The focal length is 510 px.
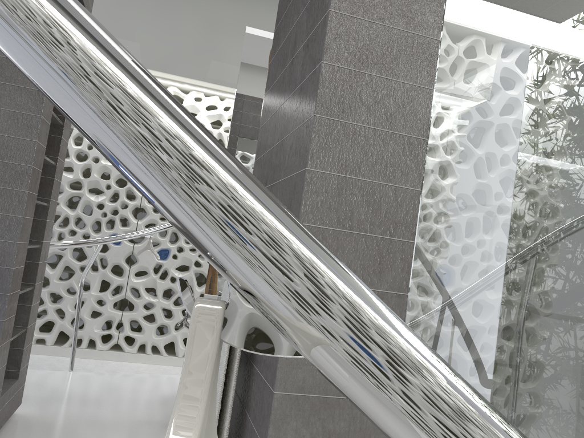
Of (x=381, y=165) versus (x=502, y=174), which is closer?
(x=381, y=165)

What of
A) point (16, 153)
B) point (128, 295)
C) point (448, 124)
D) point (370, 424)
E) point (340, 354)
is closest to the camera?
point (340, 354)

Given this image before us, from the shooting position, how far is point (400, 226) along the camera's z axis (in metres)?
1.28

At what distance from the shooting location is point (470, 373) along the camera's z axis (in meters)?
1.31

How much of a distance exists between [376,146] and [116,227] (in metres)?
4.77

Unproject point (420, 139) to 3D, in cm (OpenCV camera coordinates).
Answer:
(33, -20, 130)

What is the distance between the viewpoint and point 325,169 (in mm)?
1230

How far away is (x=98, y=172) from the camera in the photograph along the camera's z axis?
217 inches

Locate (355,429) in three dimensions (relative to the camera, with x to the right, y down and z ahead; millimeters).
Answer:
(154, 511, 1227)

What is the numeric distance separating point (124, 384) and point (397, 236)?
3.62 m

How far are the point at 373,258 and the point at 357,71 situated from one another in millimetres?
466

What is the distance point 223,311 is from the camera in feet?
1.01

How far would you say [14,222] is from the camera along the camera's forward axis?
259 cm

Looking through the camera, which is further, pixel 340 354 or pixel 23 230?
pixel 23 230

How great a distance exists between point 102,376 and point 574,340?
12.8ft

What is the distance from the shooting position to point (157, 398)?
12.9 feet

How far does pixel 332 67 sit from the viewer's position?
1.24m

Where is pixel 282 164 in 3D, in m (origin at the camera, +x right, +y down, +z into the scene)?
(-0.03, -0.16, 1.49)

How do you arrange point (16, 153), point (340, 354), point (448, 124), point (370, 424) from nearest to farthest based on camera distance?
point (340, 354) → point (370, 424) → point (448, 124) → point (16, 153)

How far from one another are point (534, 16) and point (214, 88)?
474cm

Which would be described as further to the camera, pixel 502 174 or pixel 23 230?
pixel 23 230

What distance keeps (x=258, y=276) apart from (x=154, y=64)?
5.45 m

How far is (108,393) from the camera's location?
3894 mm
